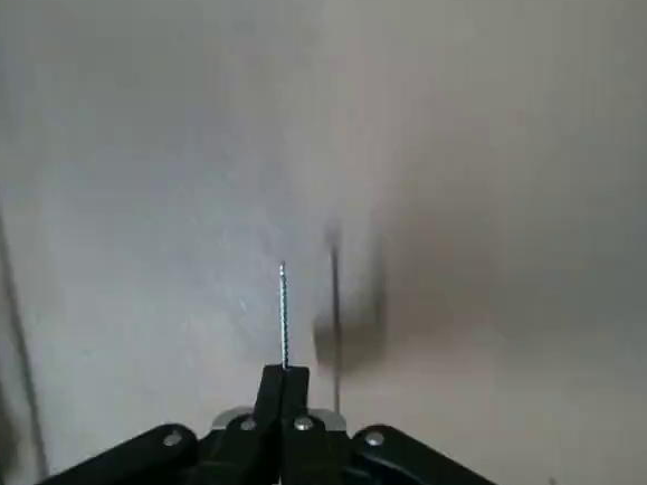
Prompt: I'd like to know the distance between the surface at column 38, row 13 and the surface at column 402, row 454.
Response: About 209 millimeters.

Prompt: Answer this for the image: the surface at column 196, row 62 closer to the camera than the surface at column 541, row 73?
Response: Nope.

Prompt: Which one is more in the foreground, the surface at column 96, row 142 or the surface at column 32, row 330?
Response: The surface at column 96, row 142.

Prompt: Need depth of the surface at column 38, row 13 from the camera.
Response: About 172 millimeters.

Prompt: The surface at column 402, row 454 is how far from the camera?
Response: About 98 millimeters.

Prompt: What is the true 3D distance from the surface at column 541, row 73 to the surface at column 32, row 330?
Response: About 255 millimeters.

